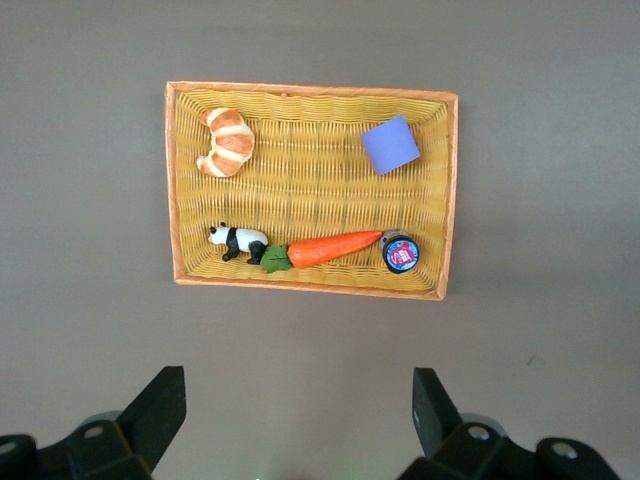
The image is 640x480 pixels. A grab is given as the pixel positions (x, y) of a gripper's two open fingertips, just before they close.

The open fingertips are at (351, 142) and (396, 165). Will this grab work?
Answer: No

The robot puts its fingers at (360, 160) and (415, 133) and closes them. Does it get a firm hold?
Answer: Yes

